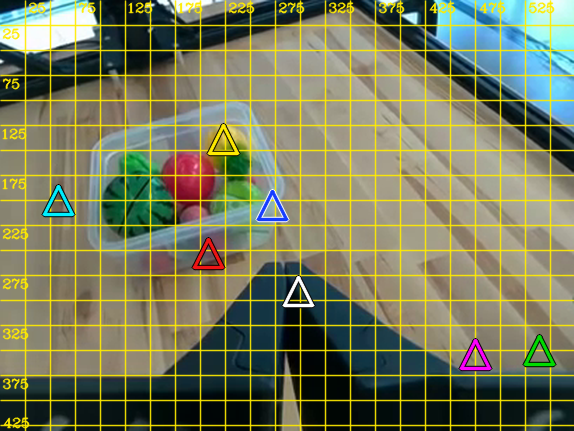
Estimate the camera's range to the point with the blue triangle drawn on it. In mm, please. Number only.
380
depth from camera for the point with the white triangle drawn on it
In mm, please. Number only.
89
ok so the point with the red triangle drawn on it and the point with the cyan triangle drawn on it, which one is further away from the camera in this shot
point with the cyan triangle drawn on it
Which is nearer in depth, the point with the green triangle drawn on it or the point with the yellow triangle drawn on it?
point with the green triangle drawn on it
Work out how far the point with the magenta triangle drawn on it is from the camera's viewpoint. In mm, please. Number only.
337
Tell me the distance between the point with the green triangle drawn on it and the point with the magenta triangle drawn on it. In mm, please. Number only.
43
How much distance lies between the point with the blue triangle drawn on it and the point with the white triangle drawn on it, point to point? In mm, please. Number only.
292
